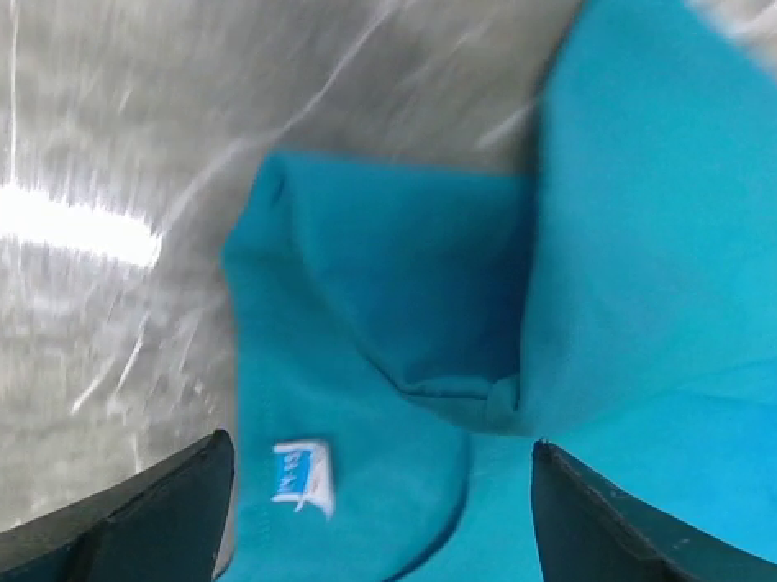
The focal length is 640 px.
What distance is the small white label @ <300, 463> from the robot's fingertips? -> My estimate: 8.2 cm.
